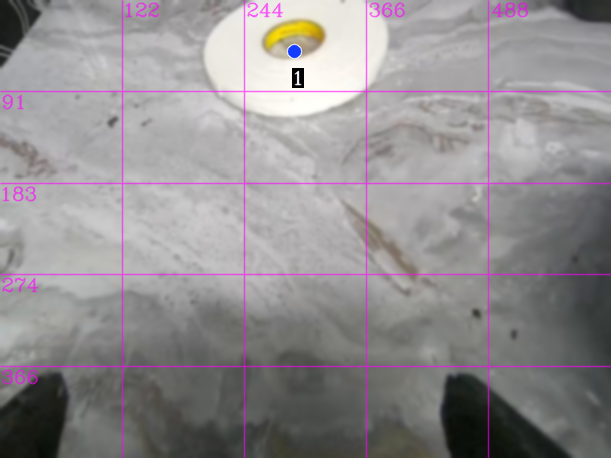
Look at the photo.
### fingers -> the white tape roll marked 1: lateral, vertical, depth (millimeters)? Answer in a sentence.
It's 25 millimeters to the right, 38 millimeters up and 220 millimeters forward.

